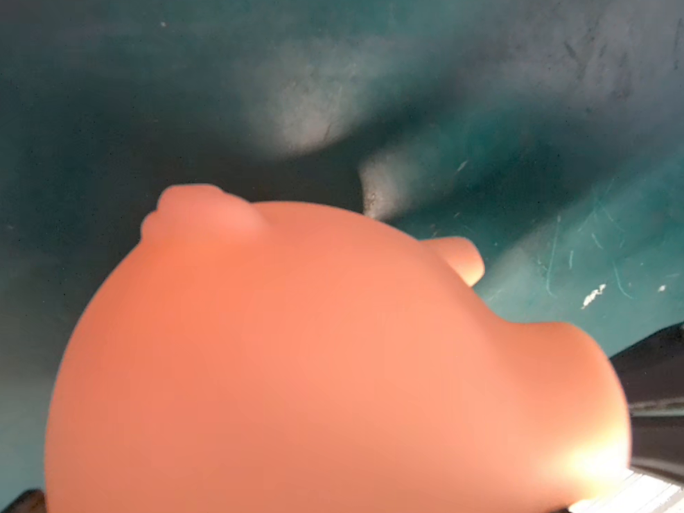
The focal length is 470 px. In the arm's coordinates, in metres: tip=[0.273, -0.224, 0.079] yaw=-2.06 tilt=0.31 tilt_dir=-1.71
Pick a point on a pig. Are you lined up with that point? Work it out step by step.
Pig: pixel (303, 392)
Going straight down, the gripper lands at: (280, 472)
Gap right in the picture ≈ 0.002 m
Gap up in the picture ≈ 0.026 m
Picture right, in the arm's axes = (cos(yaw), sin(yaw)) = (cos(-2.06), sin(-2.06)) = (-0.470, -0.883)
Picture up, in the arm's axes = (-sin(yaw), cos(yaw)) = (0.883, -0.470)
Move = gap right × picture right + gap up × picture up = 0.002 × (-0.470, -0.883) + 0.026 × (0.883, -0.470) = (0.022, -0.014) m
New position = tip + move = (0.273, -0.224) + (0.022, -0.014) = (0.295, -0.238) m
Length of the move = √(0.022² + (-0.014)²) = 0.026 m
Lined up (within 0.02 m)? 0.026 ≥ 0.02, so no
